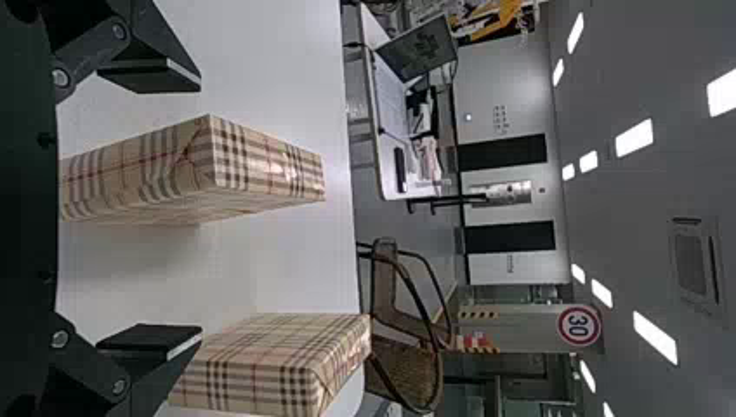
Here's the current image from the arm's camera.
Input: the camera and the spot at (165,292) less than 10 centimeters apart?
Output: no
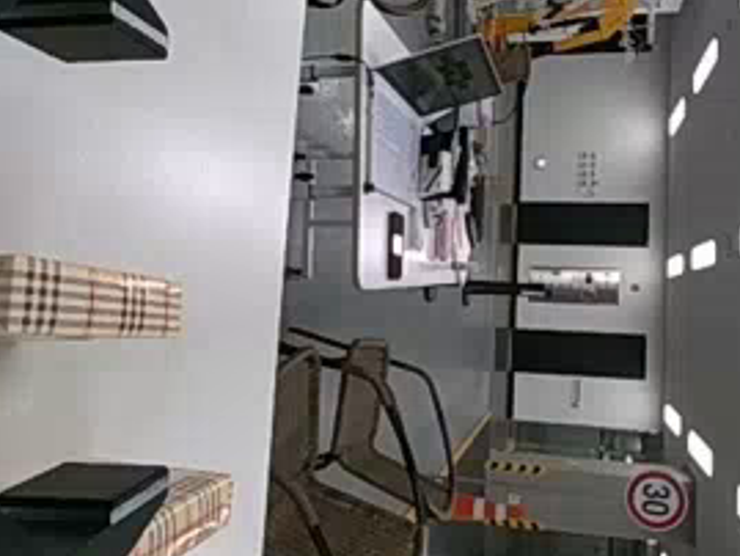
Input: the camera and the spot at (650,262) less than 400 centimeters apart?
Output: no
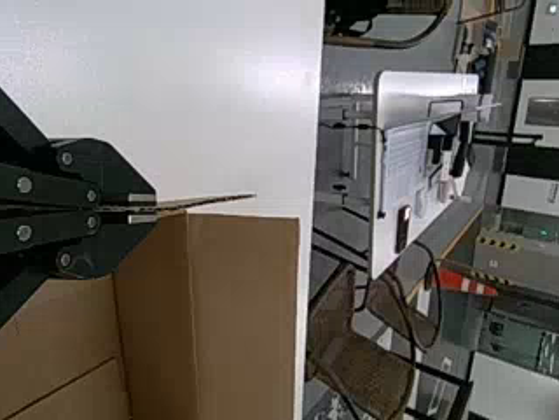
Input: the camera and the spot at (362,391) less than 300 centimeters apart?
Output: yes
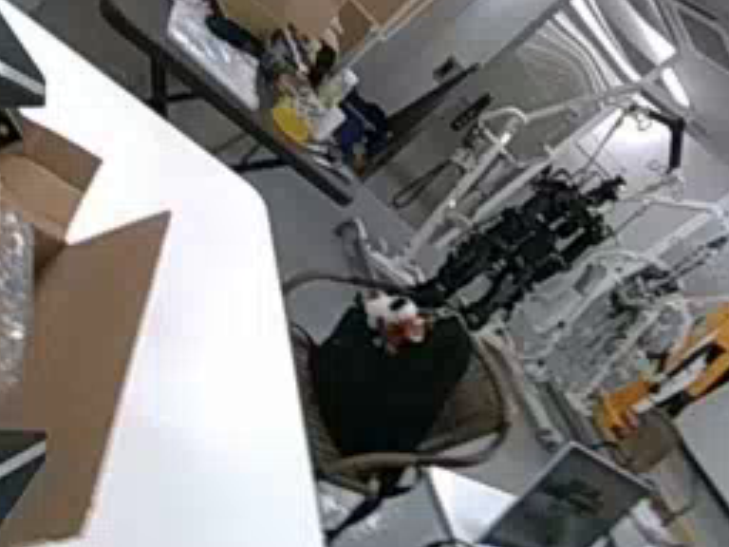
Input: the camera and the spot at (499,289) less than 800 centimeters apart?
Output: yes
